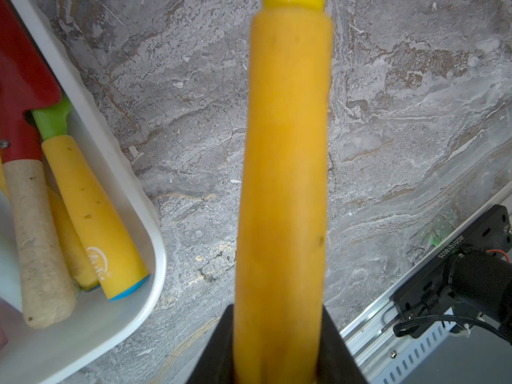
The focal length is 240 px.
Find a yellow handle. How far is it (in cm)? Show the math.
Pixel: (120, 268)
Edges: (54, 137), (129, 288)
Size in pixels = sqrt((129 - 54)**2 + (288 - 137)**2) = 169 px
Actual size ~ 9.9 cm
Depth = focal length * actual size / size in pixels = 240 * 9.9 / 169 = 14.1 cm
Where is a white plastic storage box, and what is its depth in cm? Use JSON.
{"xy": [41, 356], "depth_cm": 14.3}
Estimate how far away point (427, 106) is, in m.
0.265
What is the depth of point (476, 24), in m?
0.270
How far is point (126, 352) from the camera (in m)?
0.201
